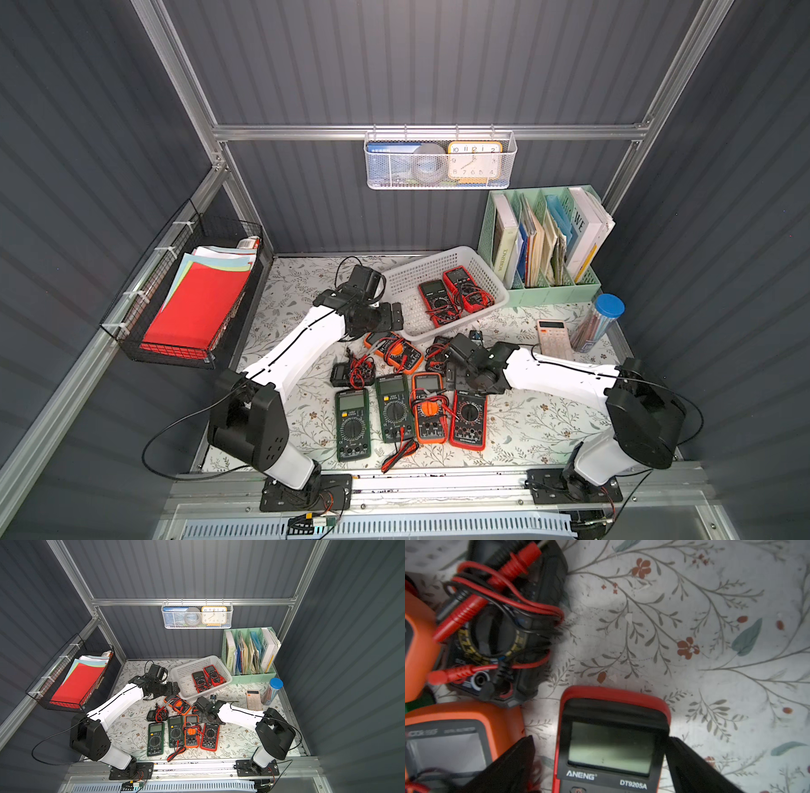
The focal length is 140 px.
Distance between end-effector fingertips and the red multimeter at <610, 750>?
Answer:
Around 1.6 cm
